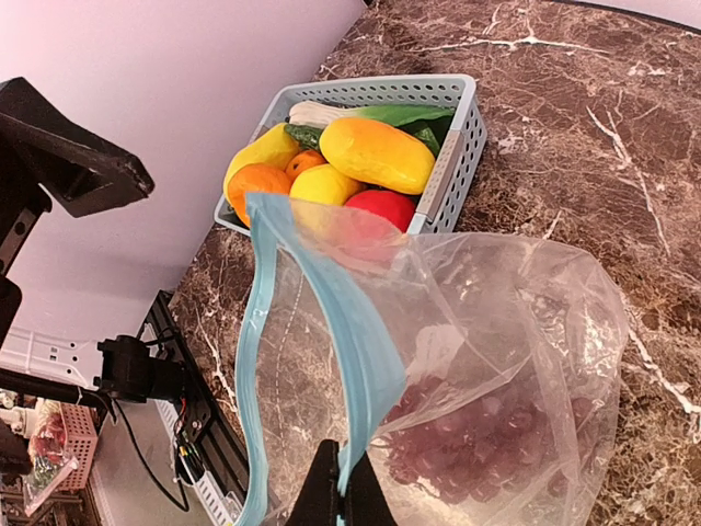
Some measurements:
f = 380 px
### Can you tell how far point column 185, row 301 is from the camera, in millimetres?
I'd estimate 601mm.

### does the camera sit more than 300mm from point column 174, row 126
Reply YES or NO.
YES

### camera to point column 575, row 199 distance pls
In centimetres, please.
28.7cm or so.

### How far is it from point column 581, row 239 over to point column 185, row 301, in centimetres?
Straight line: 57.7cm.

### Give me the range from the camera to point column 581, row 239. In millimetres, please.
About 275mm.

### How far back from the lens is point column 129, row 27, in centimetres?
Somewhere near 42.8cm.

